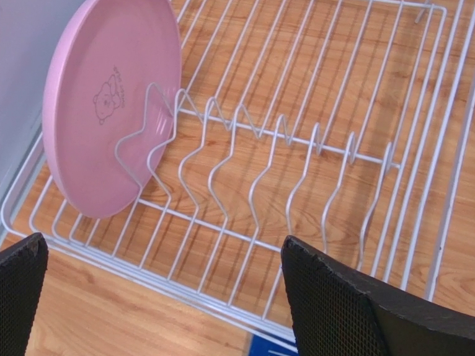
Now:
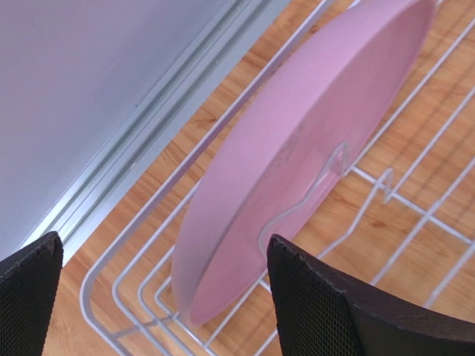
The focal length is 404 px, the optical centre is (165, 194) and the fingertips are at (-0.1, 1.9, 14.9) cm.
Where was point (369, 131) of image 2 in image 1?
[174, 78]
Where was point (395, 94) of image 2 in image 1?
[182, 56]
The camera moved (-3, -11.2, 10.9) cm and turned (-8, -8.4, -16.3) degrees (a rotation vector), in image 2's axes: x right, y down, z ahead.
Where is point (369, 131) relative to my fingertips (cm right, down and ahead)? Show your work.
In image 1: (174, 78)
Lens distortion: small
Without the rotation = (174, 78) rotated by (8, 8.4, 16.3) degrees = (278, 28)
Disparity in y = 28 - 131 = -103 px
Pixels from centre = 28 - 194 = -166 px
Depth = (focal length * move down - pixels from centre * move ahead) / disparity = (404 * (-11.2) - (-166) * 10.9) / (-103) = (-4524.8 - (-1809.4)) / (-103) = -2715.4 / (-103) = 26.4 cm
Right of the camera = (x - centre x) * depth / focal length = (369 - 165) * 26.4 / 404 = 13.3 cm
Down from the camera = (y - centre y) * depth / focal length = (131 - 194) * 26.4 / 404 = -4.1 cm
From the fingertips = (right, down, depth) - fingertips = (13.3, -4.1, 26.4) - (-0.1, 1.9, 14.9) = (13.4, -6.0, 11.5) cm
Between the fingers? no
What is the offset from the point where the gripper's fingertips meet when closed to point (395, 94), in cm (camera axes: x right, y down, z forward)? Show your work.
In image 1: (182, 56)
Lens distortion: small
Without the rotation = (182, 56) rotated by (8, 8.4, 16.3) degrees = (294, 6)
Disparity in x = 294 - 395 = -101 px
Pixels from centre = 294 - 165 = 129 px
Depth = (focal length * move right - pixels from centre * move ahead) / disparity = (404 * (-3) - 129 * 10.9) / (-101) = (-1212 - 1406.1) / (-101) = -2618.1 / (-101) = 25.9 cm
Right of the camera ~ 14.9 cm
Down from the camera ~ -6.5 cm
From the fingertips = (right, down, depth) - fingertips = (14.9, -6.5, 25.9) - (-0.1, 1.9, 14.9) = (15.0, -8.4, 11.0) cm
Between the fingers? no
